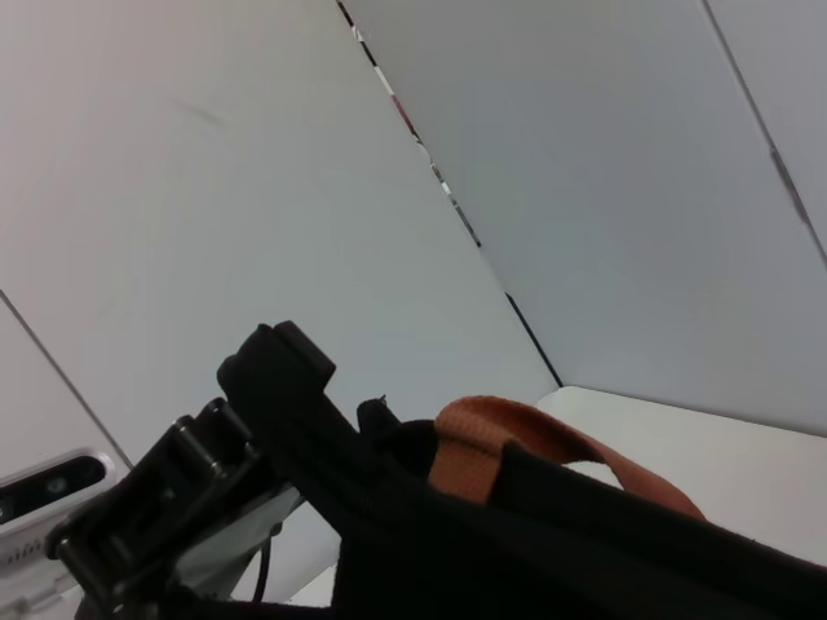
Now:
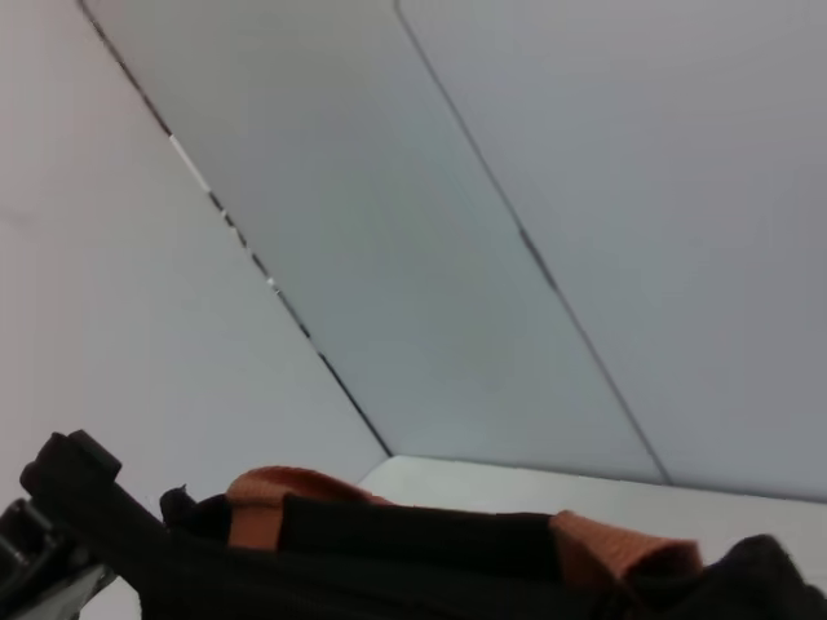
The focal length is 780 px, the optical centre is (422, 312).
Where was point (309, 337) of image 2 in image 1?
[484, 255]
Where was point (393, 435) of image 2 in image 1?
[564, 364]
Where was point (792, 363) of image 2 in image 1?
out of view
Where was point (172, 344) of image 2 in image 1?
[348, 252]
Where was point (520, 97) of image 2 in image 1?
out of view
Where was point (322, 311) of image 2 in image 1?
[502, 228]
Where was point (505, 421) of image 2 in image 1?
[707, 364]
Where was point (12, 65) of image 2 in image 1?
out of view
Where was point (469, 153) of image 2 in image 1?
[714, 45]
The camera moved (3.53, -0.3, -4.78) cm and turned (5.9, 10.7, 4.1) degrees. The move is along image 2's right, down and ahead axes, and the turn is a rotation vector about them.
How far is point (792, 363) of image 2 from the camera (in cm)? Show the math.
Match in image 1: out of view, so can't triangulate
Depth by eye: about 42.7 cm
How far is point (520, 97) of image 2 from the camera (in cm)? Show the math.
Match in image 1: out of view, so can't triangulate
Depth by eye: about 45.7 cm
